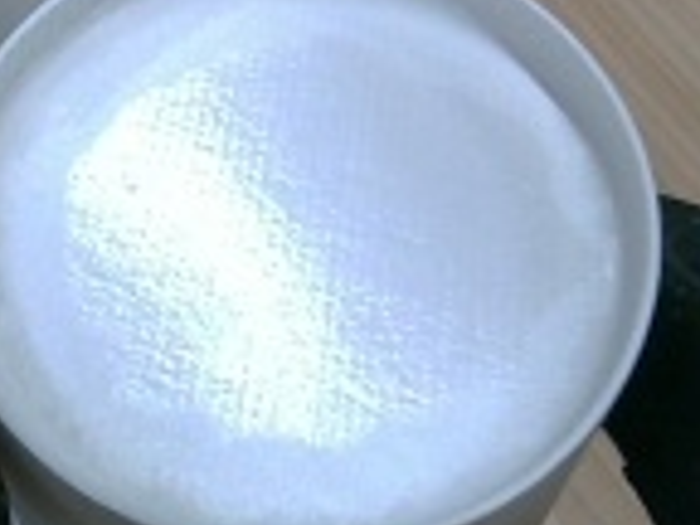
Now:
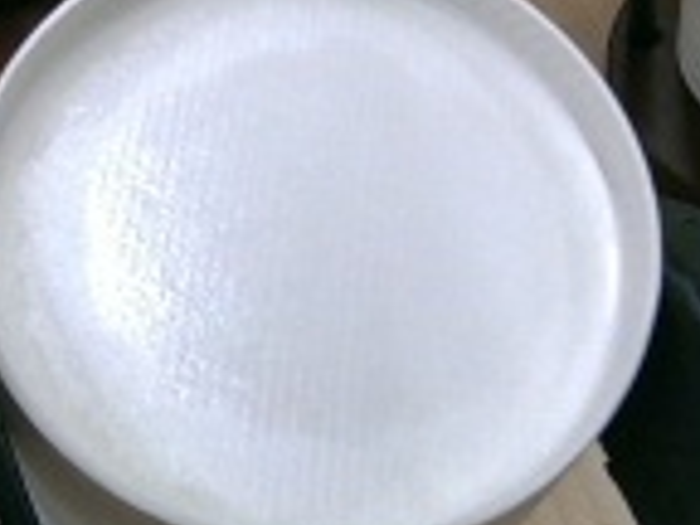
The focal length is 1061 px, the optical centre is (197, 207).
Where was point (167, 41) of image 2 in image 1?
moved
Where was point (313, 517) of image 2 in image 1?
moved
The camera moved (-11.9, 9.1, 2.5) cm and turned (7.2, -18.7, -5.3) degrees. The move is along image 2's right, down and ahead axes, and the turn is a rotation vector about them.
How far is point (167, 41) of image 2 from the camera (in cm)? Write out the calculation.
Same point in image 1: it moved, so can't triangulate
Depth by eye ≈ 9.0 cm
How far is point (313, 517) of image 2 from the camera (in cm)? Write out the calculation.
Same point in image 1: it moved, so can't triangulate
Depth by eye ≈ 7.4 cm
